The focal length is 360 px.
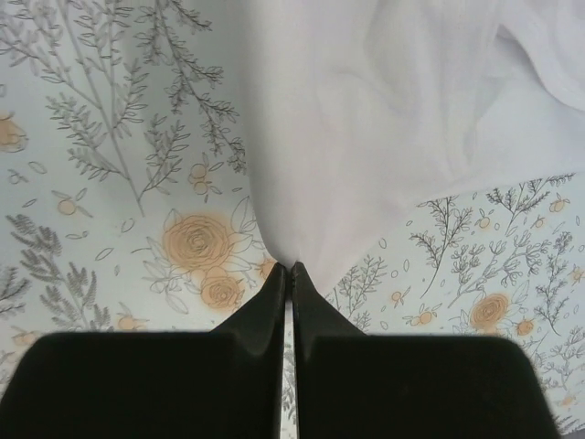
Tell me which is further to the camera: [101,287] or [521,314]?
[521,314]

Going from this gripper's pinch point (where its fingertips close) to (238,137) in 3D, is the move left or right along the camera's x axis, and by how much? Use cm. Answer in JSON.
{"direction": "left", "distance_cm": 3.1}

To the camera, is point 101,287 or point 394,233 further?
point 394,233

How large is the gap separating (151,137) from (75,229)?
0.072 m

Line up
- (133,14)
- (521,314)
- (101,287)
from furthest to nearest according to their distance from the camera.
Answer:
(521,314)
(101,287)
(133,14)

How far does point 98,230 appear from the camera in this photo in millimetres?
214

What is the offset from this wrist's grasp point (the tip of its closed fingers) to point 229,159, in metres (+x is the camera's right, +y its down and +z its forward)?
(-0.036, -0.057, 0.065)

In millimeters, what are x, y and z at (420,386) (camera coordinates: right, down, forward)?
(11, 14, 31)

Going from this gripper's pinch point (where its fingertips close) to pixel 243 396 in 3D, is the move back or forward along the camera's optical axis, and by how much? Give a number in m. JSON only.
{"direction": "back", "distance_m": 0.105}

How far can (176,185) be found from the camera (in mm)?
213

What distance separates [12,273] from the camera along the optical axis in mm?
213

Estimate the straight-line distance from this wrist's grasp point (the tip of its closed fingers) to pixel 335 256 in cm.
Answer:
10.7

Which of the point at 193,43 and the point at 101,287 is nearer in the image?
the point at 193,43

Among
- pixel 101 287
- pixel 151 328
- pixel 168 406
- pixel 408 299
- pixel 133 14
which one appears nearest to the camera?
pixel 168 406

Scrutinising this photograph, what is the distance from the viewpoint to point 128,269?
0.228 meters

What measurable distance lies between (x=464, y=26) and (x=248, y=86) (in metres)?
0.129

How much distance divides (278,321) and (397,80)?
172 mm

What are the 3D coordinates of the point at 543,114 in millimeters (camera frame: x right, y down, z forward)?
(171, -74, 242)

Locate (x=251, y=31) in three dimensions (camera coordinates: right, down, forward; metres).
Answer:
(-0.021, -0.097, 0.180)

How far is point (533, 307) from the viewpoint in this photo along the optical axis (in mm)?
337

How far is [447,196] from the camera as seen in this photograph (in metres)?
0.258

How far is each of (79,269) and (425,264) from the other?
9.64 inches

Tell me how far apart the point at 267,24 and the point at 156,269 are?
15.9cm

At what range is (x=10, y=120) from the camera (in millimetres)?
180

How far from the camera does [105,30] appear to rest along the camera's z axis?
0.174 metres

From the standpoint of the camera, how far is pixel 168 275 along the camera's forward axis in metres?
0.237

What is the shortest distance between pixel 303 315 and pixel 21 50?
0.187 metres
